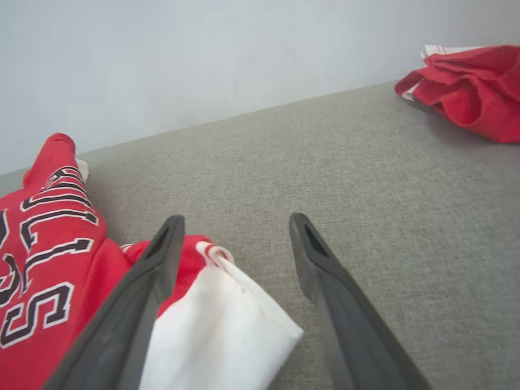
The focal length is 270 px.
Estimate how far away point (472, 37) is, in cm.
40.8
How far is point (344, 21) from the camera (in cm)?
41.4
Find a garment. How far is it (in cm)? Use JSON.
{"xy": [512, 91], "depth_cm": 16.5}
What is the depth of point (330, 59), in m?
0.451
